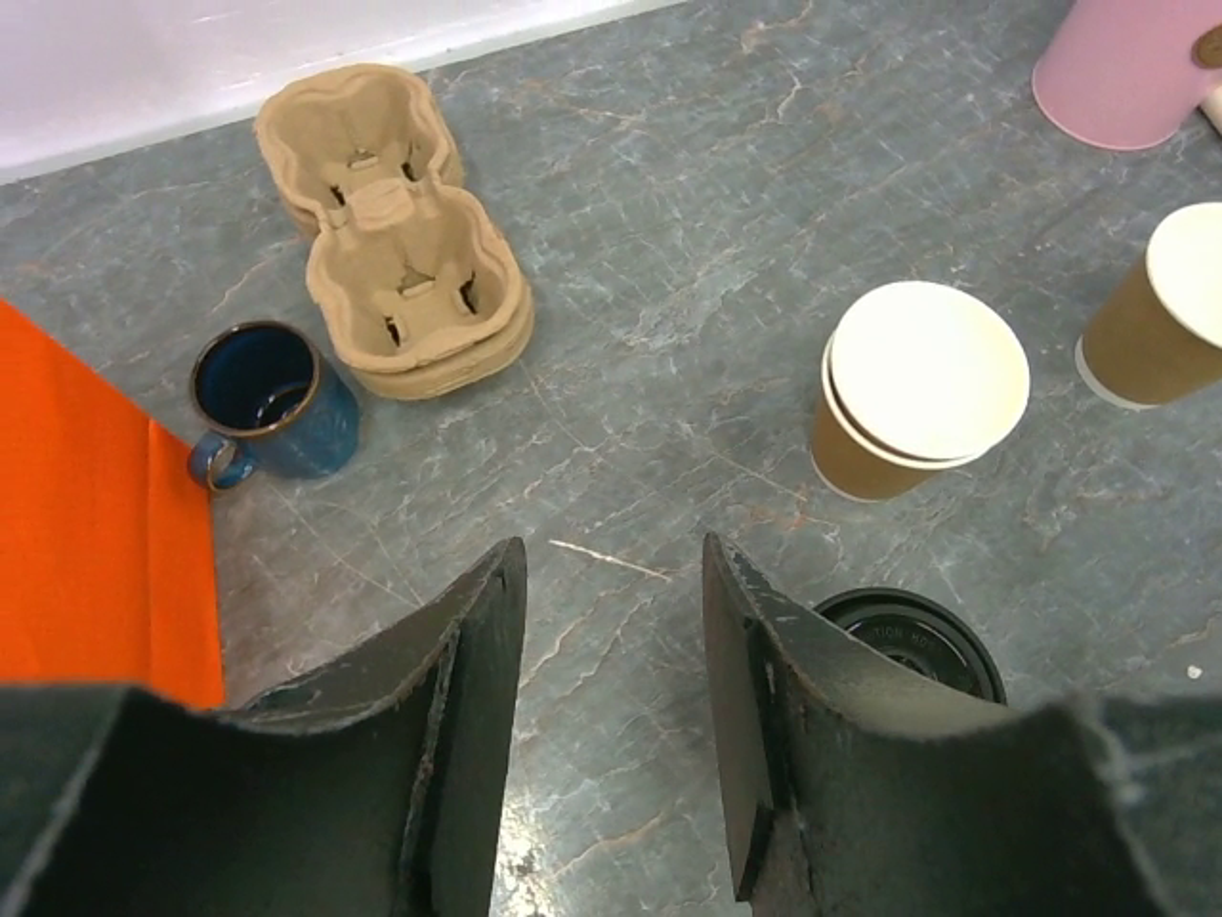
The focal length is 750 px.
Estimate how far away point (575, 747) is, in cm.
37.4
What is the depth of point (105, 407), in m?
0.34
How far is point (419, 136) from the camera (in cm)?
43.8
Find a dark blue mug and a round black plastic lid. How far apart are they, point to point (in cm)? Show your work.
Dark blue mug: pixel (270, 358), depth ≈ 38.7 cm
Round black plastic lid: pixel (909, 629), depth ≈ 29.1 cm
Gap across the image ≈ 31.8 cm
Depth gap = 38.7 − 29.1 = 9.6 cm
Total distance = √(gap across the image² + depth gap²) = √(31.8² + 9.6²) = 33.2 cm
